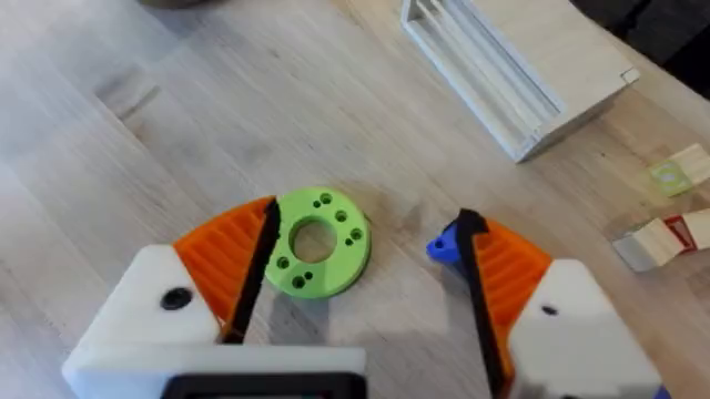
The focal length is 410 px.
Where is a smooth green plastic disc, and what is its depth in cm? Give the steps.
Location: (314, 204)
Edge pixels: (311, 297), (330, 188)
Size in the image = √((330 − 311)² + (297 − 188)²) = 111 px
Actual size ≈ 8.6 cm
Distance = focal length × actual size ÷ size in the image = 410 × 8.6 ÷ 111 = 31.8 cm
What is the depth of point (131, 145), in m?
0.36
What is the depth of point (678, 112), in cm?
38.5
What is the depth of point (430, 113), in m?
0.38
